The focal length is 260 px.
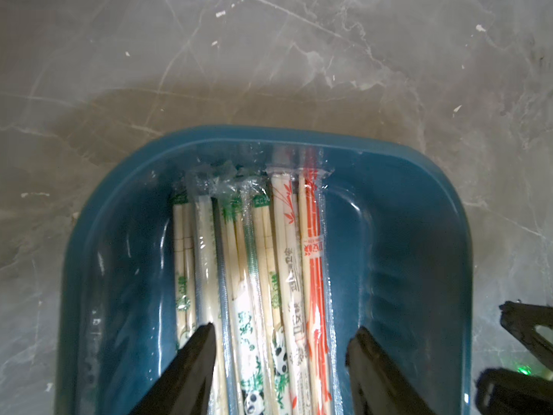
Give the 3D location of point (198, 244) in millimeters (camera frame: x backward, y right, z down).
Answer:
(-136, -41, 18)

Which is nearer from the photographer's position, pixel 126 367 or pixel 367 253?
pixel 126 367

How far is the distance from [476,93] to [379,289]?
167 mm

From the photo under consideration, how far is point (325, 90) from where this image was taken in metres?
0.166

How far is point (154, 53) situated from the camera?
138 mm

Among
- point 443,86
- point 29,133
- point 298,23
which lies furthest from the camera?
point 443,86

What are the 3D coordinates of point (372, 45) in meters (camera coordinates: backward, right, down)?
(-0.173, 0.066, -0.106)

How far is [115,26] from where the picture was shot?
133mm

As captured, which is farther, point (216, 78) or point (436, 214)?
point (216, 78)

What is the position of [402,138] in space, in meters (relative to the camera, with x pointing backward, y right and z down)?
(-0.183, 0.091, -0.047)

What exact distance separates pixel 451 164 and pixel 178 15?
0.210 m

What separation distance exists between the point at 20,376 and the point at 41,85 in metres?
0.136

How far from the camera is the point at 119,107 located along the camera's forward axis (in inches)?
5.33

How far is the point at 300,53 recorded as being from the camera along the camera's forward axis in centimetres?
16.0

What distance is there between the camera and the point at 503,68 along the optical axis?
20.6 cm

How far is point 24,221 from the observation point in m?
0.127

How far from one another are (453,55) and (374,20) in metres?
0.072

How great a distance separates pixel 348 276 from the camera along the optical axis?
0.558ft

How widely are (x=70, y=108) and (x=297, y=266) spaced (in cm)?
14.3

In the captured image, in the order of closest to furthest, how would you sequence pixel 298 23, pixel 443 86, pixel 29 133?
pixel 29 133
pixel 298 23
pixel 443 86

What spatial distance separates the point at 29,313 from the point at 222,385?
0.337 feet

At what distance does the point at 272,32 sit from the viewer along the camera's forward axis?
0.508ft

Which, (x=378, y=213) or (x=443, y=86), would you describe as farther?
(x=443, y=86)
